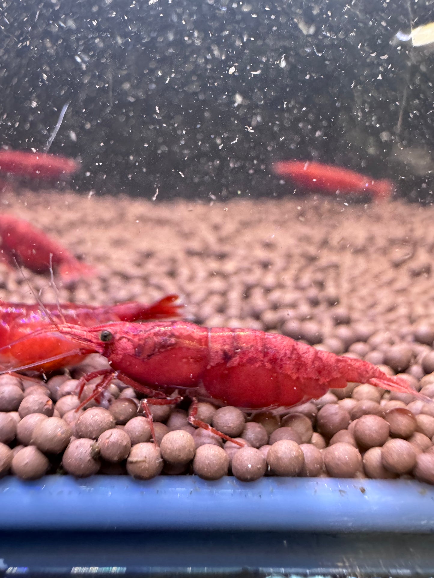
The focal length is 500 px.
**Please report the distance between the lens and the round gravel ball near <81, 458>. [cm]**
That's 3 cm.

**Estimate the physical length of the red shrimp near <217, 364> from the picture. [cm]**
Maybe 3 cm.

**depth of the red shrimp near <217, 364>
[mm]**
I'd estimate 39 mm.

